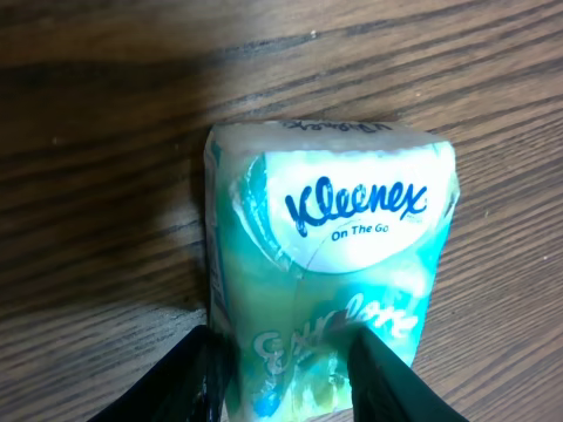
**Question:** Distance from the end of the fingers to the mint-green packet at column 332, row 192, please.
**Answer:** Close to 0.044 m.

